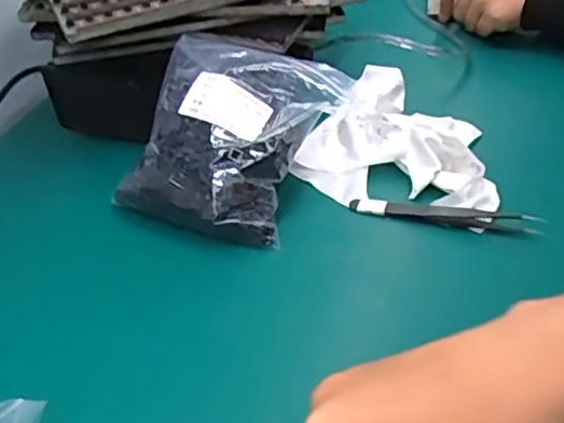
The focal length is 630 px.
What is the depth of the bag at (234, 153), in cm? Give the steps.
Edge pixels: (274, 49), (198, 233)
Actual size parallel to the image plane ≈ 14.8 cm
Size in pixels = √((274 − 198)² + (233 − 49)²) = 199 px
Depth = focal length × actual size ÷ size in pixels = 630 × 14.8 ÷ 199 = 46.9 cm
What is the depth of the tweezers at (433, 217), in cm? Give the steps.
Edge pixels: (348, 205), (536, 225)
Actual size parallel to the image plane ≈ 13.0 cm
Size in pixels = √((536 − 348)² + (225 − 205)²) = 189 px
Depth = focal length × actual size ÷ size in pixels = 630 × 13.0 ÷ 189 = 43.3 cm
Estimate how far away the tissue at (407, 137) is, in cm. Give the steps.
Edge pixels: (289, 168), (485, 166)
Actual size parallel to the image plane ≈ 15.5 cm
Size in pixels = √((485 − 289)² + (168 − 166)²) = 196 px
Depth = focal length × actual size ÷ size in pixels = 630 × 15.5 ÷ 196 = 49.8 cm
